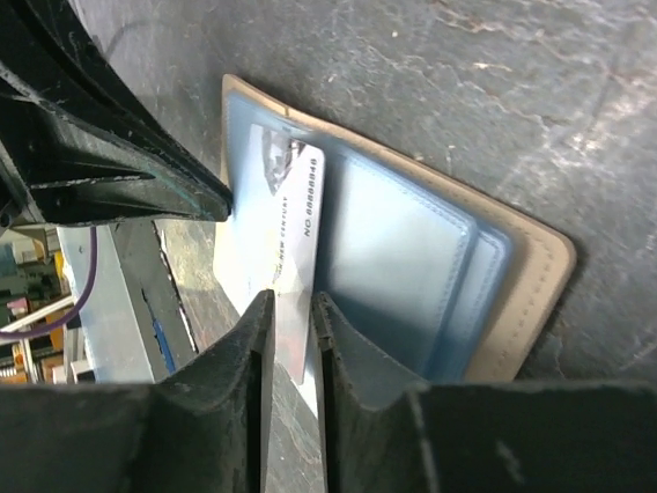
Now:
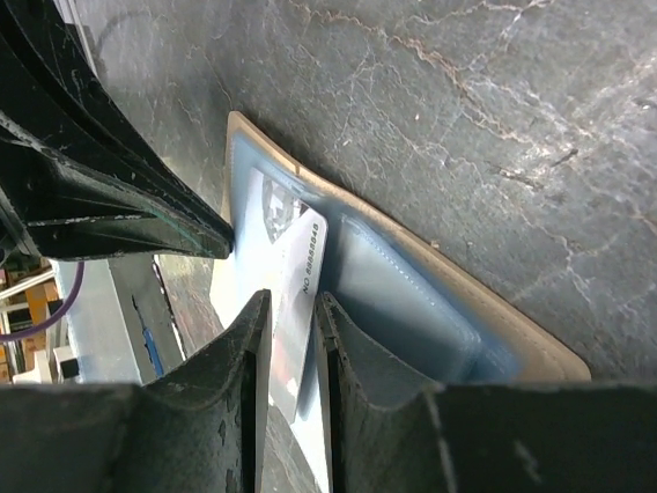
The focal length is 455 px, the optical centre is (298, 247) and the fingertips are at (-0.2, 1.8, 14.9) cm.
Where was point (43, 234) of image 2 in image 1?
[46, 200]
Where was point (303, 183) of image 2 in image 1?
[293, 123]
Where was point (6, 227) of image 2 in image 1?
[10, 192]
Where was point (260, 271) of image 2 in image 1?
[262, 231]
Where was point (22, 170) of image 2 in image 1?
[24, 131]
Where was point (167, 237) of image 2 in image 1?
[166, 201]
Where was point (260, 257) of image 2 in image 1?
[261, 214]
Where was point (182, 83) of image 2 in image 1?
[181, 64]
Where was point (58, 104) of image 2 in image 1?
[56, 62]
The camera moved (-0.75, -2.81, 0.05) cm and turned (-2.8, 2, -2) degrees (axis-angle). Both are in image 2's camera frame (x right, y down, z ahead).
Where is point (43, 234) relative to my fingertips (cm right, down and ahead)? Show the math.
In image 1: (46, 200)
Lens distortion: small
Corrected for the turn = (46, 200) rotated by (2.8, -2, 2) degrees = (25, 167)
Disparity in y = 167 - 234 = -67 px
Pixels from centre = 167 - 247 = -80 px
Depth = (focal length × move down - pixels from centre × move ahead) / disparity = (455 × (-2.81) - (-80) × 0.05) / (-67) = (-1278.55 - (-4)) / (-67) = -1274.55 / (-67) = 19.0 cm
Right of the camera = (x - centre x) × depth / focal length = (43 - 298) × 19.0 / 455 = -10.6 cm
Down from the camera = (y - centre y) × depth / focal length = (234 - 247) × 19.0 / 455 = -0.5 cm
From the fingertips = (right, down, depth) - fingertips = (-10.6, -0.5, 19.0) - (-0.2, 1.8, 14.9) = (-10.4, -2.3, 4.1) cm
Between the fingers? no
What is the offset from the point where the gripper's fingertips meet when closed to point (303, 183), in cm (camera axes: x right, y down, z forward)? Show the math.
In image 1: (293, 123)
Lens distortion: small
Corrected for the turn = (293, 123) rotated by (2.8, -2, 2) degrees = (282, 98)
Disparity in y = 98 - 183 = -85 px
Pixels from centre = 98 - 247 = -149 px
Depth = (focal length × move down - pixels from centre × move ahead) / disparity = (455 × (-2.81) - (-149) × 0.05) / (-85) = (-1278.55 - (-7.45)) / (-85) = -1271.1 / (-85) = 15.0 cm
Right of the camera = (x - centre x) × depth / focal length = (303 - 298) × 15.0 / 455 = 0.2 cm
Down from the camera = (y - centre y) × depth / focal length = (183 - 247) × 15.0 / 455 = -2.1 cm
From the fingertips = (right, down, depth) - fingertips = (0.2, -2.1, 15.0) - (-0.2, 1.8, 14.9) = (0.4, -3.9, 0.1) cm
Between the fingers? no
